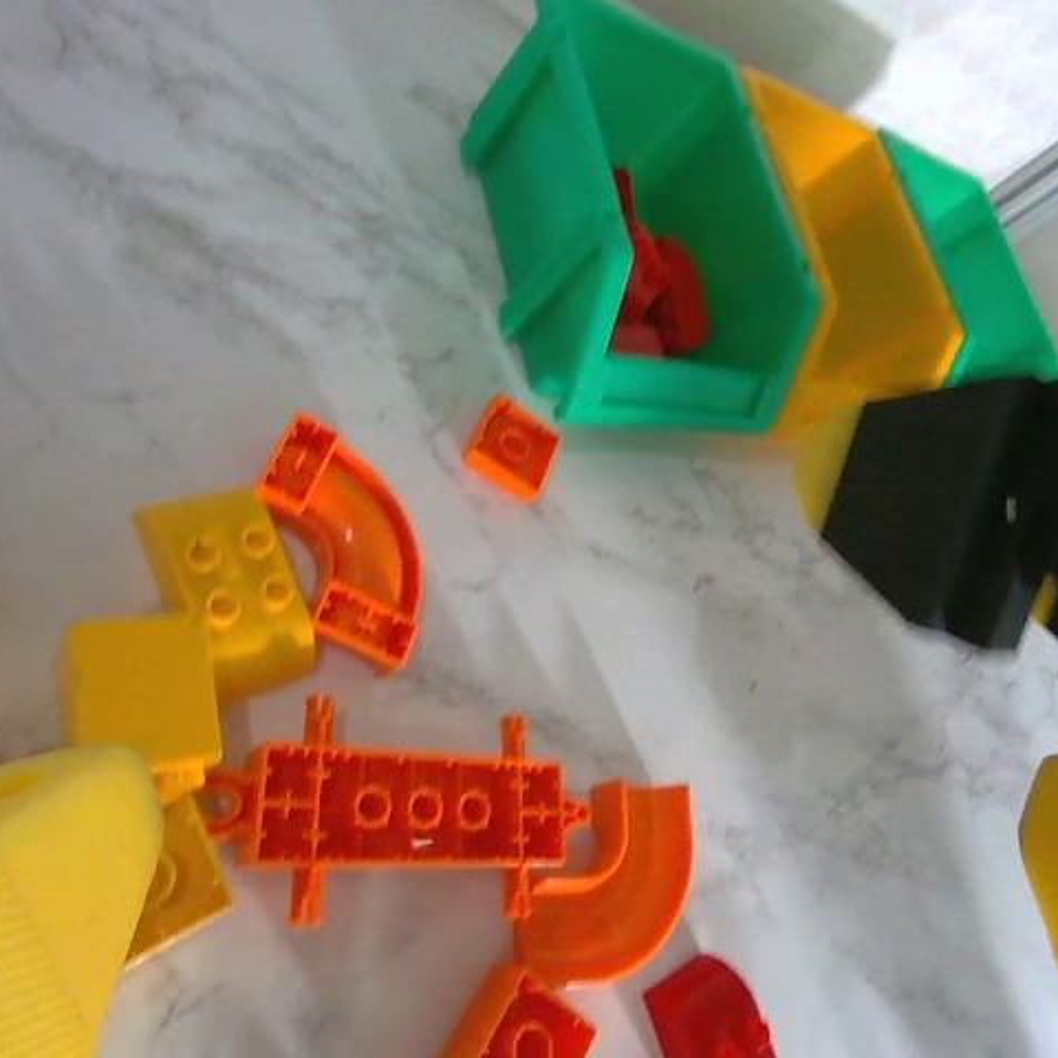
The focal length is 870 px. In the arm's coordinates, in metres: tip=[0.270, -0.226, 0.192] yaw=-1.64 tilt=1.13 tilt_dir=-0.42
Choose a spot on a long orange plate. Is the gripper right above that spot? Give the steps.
Long orange plate: at (397, 805)
Where the gripper would land: (203, 894)
Offset right in the picture ≈ 0.048 m
Offset up in the picture ≈ 0.027 m
Picture right, in the arm's axes = (cos(yaw), sin(yaw)) = (cos(-1.64), sin(-1.64)) = (-0.069, -0.998)
Picture up, in the arm's axes = (-sin(yaw), cos(yaw)) = (0.998, -0.069)
Move = offset right × picture right + offset up × picture up = 0.048 × (-0.069, -0.998) + 0.027 × (0.998, -0.069) = (0.024, -0.050) m
Target = tip + move = (0.270, -0.226) + (0.024, -0.050) = (0.294, -0.276) m
Distance to move = √(0.024² + (-0.050)²) = 0.055 m
Lined up (within 0.02 m)? 0.055 ≥ 0.02, so no
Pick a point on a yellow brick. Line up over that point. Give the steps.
Yellow brick: at (232, 585)
Where the gripper would land: (203, 894)
Offset right in the picture ≈ -0.010 m (measured in the arm's xy plane; from this camera angle, the point appears right of the landing spot)
Offset up in the picture ≈ 0.081 m
Picture right, in the arm's axes = (cos(yaw), sin(yaw)) = (cos(-1.64), sin(-1.64)) = (-0.069, -0.998)
Picture up, in the arm's axes = (-sin(yaw), cos(yaw)) = (0.998, -0.069)
Move = offset right × picture right + offset up × picture up = -0.010 × (-0.069, -0.998) + 0.081 × (0.998, -0.069) = (0.082, 0.004) m
Target = tip + move = (0.270, -0.226) + (0.082, 0.004) = (0.352, -0.222) m
Distance to move = √(0.082² + 0.004²) = 0.082 m
Lined up to begin with (within 0.02 m)? 0.082 ≥ 0.02, so no
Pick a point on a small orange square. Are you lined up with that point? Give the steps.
Small orange square: at (512, 444)
Where the gripper would land: (203, 894)
Offset right in the picture ≈ 0.082 m
Offset up in the picture ≈ 0.170 m
Picture right, in the arm's axes = (cos(yaw), sin(yaw)) = (cos(-1.64), sin(-1.64)) = (-0.069, -0.998)
Picture up, in the arm's axes = (-sin(yaw), cos(yaw)) = (0.998, -0.069)
Move = offset right × picture right + offset up × picture up = 0.082 × (-0.069, -0.998) + 0.170 × (0.998, -0.069) = (0.164, -0.094) m
Target = tip + move = (0.270, -0.226) + (0.164, -0.094) = (0.434, -0.320) m
Distance to move = √(0.164² + (-0.094)²) = 0.189 m
Lined up (within 0.02 m)? 0.189 ≥ 0.02, so no
